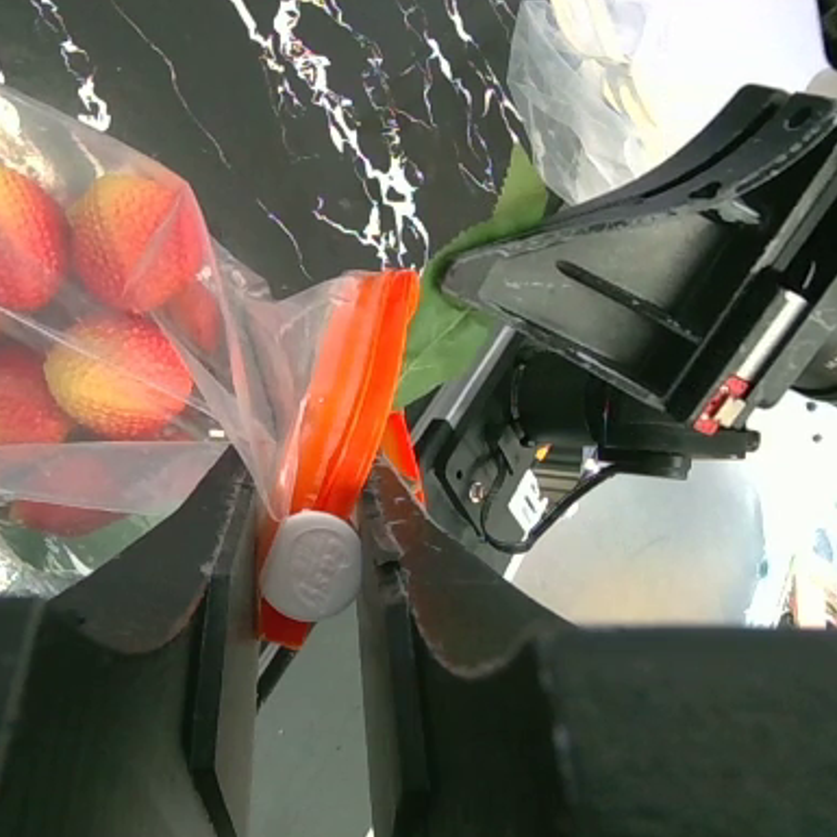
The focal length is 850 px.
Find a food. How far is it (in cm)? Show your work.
Location: (118, 377)
Edge pixels: (72, 329), (166, 423)
Span in pixels = sqrt((166 - 72)^2 + (423 - 329)^2) = 133 px
True span ≈ 3.6 cm
Depth = focal length * true span / span in pixels = 850 * 3.6 / 133 = 23.0 cm
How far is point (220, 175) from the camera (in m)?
0.418
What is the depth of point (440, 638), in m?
0.065
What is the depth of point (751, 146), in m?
0.249
